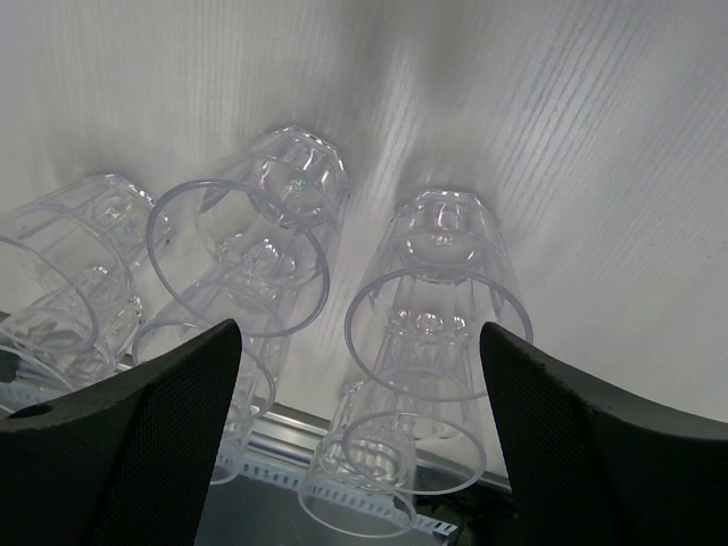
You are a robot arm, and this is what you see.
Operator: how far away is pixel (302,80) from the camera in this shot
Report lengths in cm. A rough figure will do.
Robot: approx. 23 cm
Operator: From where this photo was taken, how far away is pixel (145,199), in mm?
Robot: approx. 288 mm
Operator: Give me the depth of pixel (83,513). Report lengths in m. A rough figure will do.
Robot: approx. 0.07 m
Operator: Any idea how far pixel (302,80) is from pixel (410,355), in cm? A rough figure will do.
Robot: approx. 17 cm
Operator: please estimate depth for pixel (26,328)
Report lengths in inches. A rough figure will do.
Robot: approx. 12 in
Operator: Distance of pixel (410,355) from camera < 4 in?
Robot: nope
